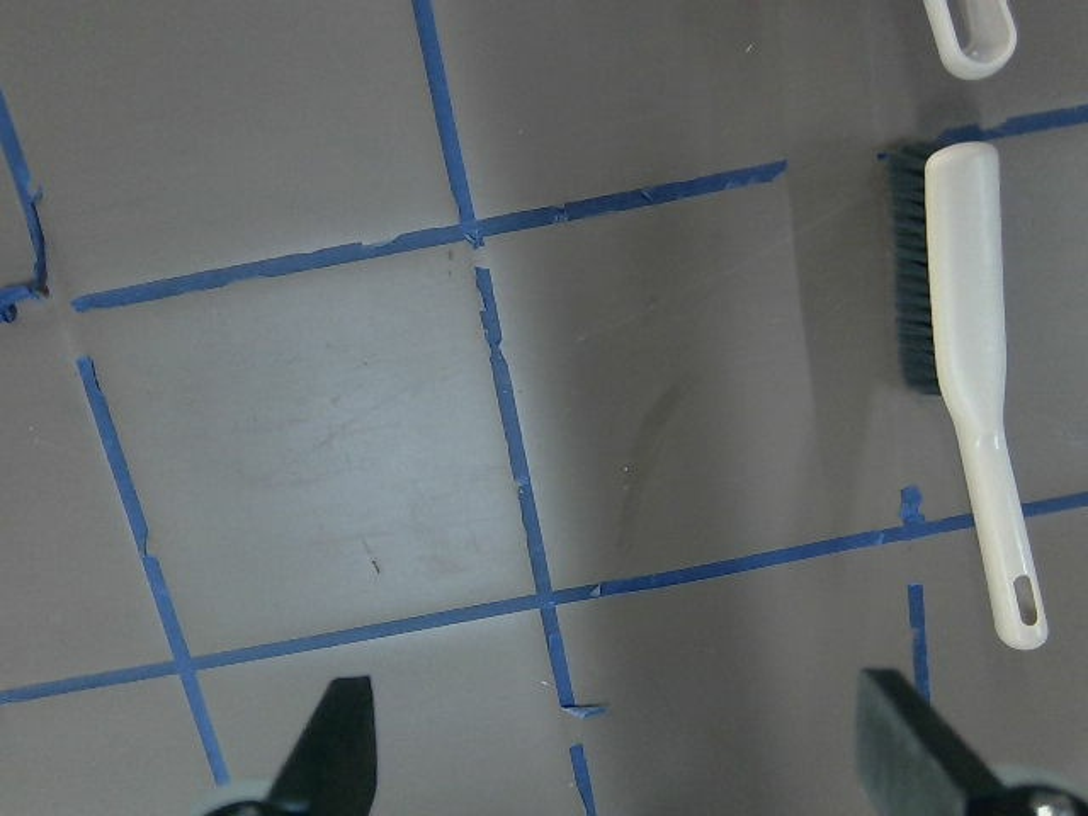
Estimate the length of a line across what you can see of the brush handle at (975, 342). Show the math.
Actual size ≈ 27.8 cm
Endpoints: (955, 146), (1006, 643)
Size in pixels = √((1006 − 955)² + (643 − 146)²) = 500 px
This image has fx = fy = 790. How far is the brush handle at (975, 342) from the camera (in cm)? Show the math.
Distance = focal length × actual size ÷ size in pixels = 790 × 27.8 ÷ 500 = 43.9 cm
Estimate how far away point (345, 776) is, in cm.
12.6
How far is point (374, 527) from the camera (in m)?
0.501
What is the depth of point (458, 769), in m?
0.547
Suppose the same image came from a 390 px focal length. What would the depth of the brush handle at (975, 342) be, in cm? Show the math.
Distance = focal length × actual size ÷ size in pixels = 390 × 27.8 ÷ 500 = 21.7 cm
